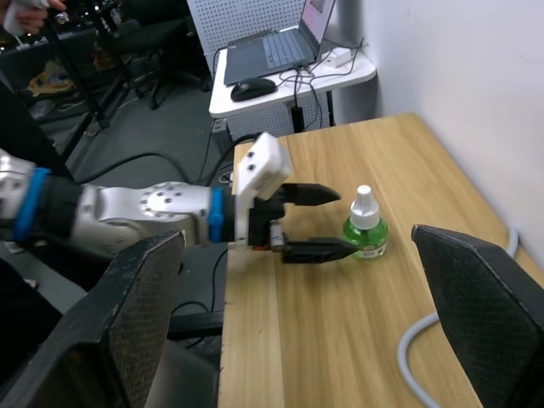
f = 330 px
Q: What is the depth value of the laptop seen at <272, 51>? Round it.
A: about 92 centimeters
Q: What is the depth value of the spot at pixel <111, 370>? Round it.
A: about 6 centimeters
Q: What is the depth value of the spot at pixel <438, 146>? Round it.
A: about 45 centimeters
Q: What is the depth value of the spot at pixel <21, 206>? Round it.
A: about 26 centimeters
